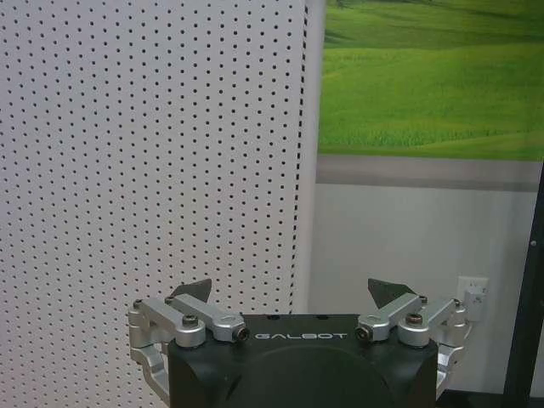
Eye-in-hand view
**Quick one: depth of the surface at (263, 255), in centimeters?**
About 48 cm.

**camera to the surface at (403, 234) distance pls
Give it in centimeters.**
About 99 cm.

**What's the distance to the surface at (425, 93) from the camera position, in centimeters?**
About 92 cm.

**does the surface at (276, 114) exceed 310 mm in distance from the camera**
Yes.

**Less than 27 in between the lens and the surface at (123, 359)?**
Yes.

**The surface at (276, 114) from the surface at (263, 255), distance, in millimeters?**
About 195 mm.

